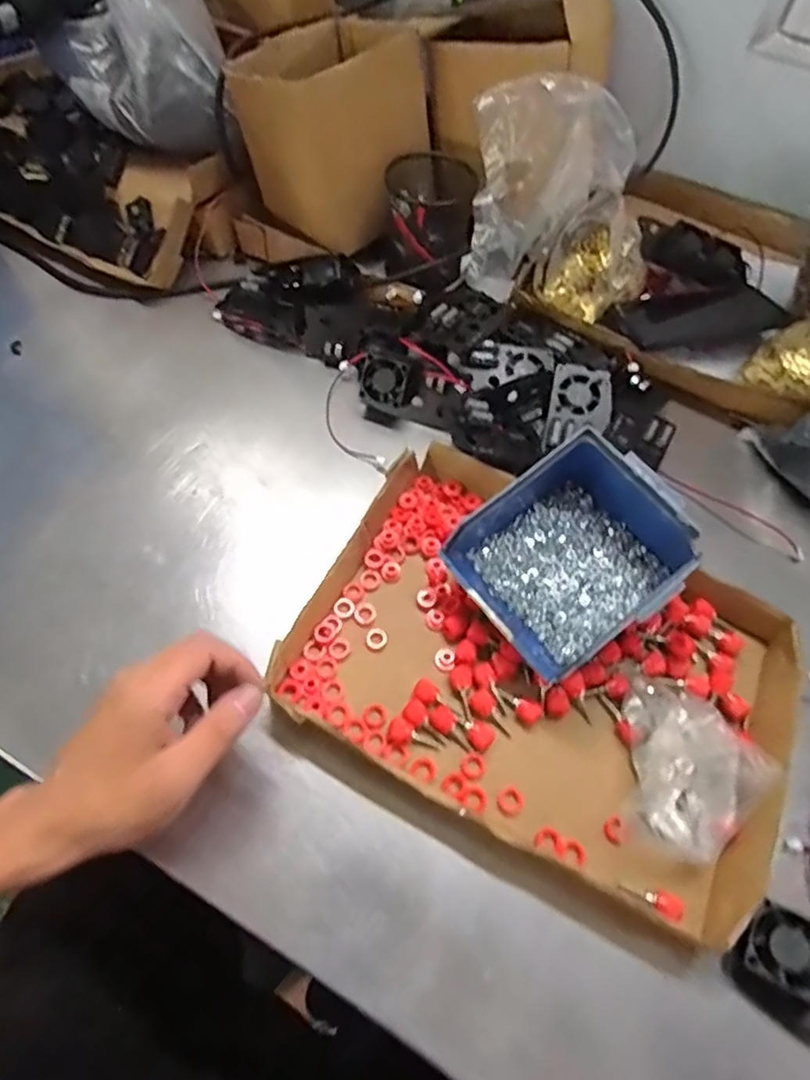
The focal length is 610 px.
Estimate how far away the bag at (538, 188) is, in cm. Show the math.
Edge pixels: (506, 81), (506, 301)
Physical span ≈ 20.8 cm
Apparent span = 301 − 81 = 220 px
Distance from the camera = focal length × physical span / apparent span = 610 × 20.8 / 220 = 57.7 cm
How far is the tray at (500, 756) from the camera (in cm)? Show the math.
Edge pixels: (317, 587), (779, 840)
Physical span ≈ 36.9 cm
Apparent span = √((779 − 317)² + (840 − 587)²) = 527 px
Distance from the camera = focal length × physical span / apparent span = 610 × 36.9 / 527 = 42.7 cm
